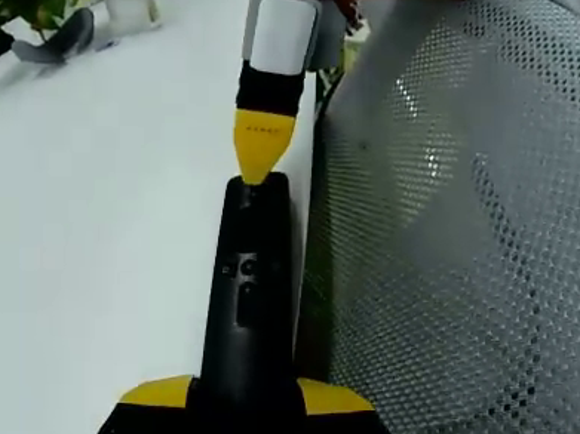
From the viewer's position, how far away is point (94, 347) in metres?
0.124

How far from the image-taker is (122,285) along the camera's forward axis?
0.488 ft

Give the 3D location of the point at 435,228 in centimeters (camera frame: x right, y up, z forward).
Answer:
(6.6, -0.5, 13.2)

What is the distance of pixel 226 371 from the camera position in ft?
0.344

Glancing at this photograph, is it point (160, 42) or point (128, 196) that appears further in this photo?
point (160, 42)

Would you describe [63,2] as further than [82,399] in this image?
Yes

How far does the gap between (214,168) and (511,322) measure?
19.5cm

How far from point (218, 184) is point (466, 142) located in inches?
5.86

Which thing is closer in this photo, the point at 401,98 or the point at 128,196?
the point at 401,98

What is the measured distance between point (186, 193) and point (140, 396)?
0.453 ft

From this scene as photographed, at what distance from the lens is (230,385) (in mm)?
101

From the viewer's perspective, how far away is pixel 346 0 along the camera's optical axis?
12.7cm

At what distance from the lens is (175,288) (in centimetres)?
15.0

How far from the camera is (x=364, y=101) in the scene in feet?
0.657

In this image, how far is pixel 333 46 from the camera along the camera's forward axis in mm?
128

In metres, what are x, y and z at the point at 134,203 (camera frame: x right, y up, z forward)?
(-0.102, 0.009, 0.188)

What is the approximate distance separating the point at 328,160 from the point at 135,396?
192 millimetres

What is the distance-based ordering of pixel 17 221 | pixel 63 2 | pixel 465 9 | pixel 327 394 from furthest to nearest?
pixel 63 2 > pixel 17 221 > pixel 465 9 > pixel 327 394

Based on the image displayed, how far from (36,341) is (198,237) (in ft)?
0.375

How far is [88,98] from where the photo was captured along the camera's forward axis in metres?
0.298

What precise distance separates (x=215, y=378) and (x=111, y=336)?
0.214 ft

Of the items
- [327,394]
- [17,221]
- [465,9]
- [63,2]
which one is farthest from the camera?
[63,2]

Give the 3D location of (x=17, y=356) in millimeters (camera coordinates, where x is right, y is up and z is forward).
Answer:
(-148, -78, 111)
